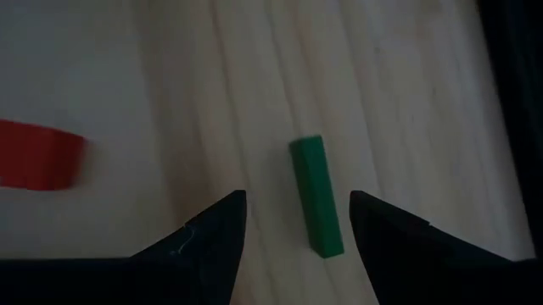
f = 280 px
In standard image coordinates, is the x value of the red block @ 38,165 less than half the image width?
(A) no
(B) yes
B
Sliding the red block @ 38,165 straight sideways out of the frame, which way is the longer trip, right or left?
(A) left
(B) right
B
